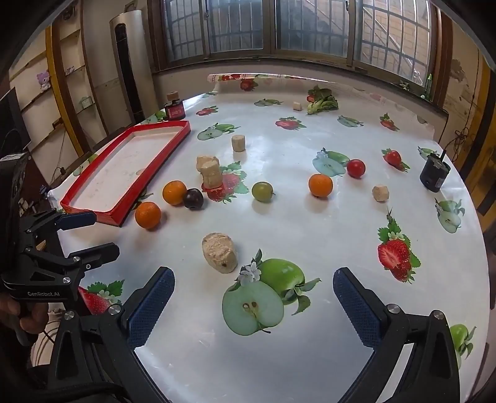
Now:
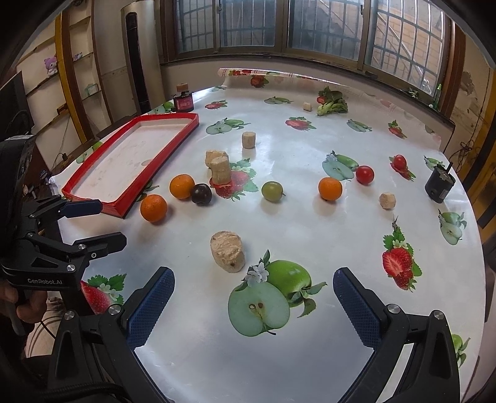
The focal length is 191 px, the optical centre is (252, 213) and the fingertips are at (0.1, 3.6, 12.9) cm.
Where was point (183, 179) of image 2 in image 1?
[175, 185]
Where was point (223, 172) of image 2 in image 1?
[213, 176]
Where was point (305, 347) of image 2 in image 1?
[301, 345]
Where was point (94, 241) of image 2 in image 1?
[88, 252]
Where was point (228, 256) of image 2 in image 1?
[219, 257]
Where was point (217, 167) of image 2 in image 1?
[207, 171]
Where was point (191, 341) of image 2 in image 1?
[187, 342]
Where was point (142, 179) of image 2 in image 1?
[136, 188]
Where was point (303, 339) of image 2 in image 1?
[298, 336]
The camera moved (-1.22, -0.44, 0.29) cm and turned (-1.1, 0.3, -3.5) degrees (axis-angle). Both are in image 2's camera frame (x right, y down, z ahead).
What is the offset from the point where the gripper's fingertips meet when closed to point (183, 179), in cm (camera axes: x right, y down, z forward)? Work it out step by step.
In image 1: (175, 185)
Lens distortion: small
With the camera's turn undone = (175, 185) rotated by (1.1, -0.3, 3.5) degrees = (176, 176)
Disparity in x = 176 - 183 = -7 px, too small to triangulate
Depth by eye ≈ 23.9 cm
Right of the camera ≈ -9.2 cm
Down from the camera ≈ -4.5 cm
Offset = (right, down, depth) - fingertips = (-9.2, -4.5, 23.9) - (0.1, 3.6, 12.9) = (-9.3, -8.1, 11.0) cm
Between the fingers? no
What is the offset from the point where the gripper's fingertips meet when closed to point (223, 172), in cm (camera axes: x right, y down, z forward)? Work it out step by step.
In image 1: (213, 176)
Lens distortion: small
With the camera's turn undone = (213, 176) rotated by (1.1, -0.3, 3.5) degrees = (214, 170)
Disparity in x = 214 - 223 = -9 px, too small to triangulate
Depth by eye ≈ 26.1 cm
Right of the camera ≈ -4.2 cm
Down from the camera ≈ -5.7 cm
Offset = (right, down, depth) - fingertips = (-4.2, -5.7, 26.1) - (0.1, 3.6, 12.9) = (-4.3, -9.3, 13.2) cm
Between the fingers? no
